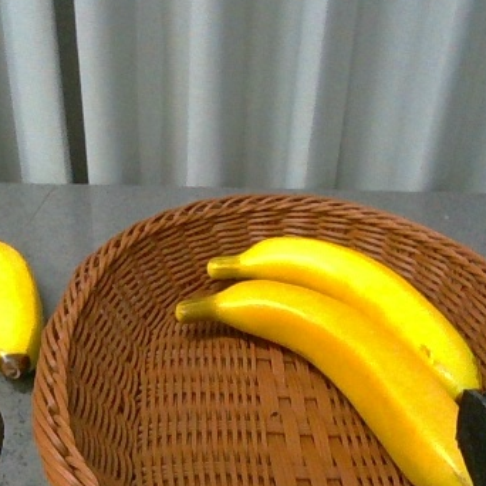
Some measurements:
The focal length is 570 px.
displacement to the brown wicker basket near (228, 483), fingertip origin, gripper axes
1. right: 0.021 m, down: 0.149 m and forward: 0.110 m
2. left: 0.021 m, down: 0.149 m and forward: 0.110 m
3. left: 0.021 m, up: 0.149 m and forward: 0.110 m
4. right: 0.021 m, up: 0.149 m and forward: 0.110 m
1
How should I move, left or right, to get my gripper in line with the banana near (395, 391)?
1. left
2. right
2
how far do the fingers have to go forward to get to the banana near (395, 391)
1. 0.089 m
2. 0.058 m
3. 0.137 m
3
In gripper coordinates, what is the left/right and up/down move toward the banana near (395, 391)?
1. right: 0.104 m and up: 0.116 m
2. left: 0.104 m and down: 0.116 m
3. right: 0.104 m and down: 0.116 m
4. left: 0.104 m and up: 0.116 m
3
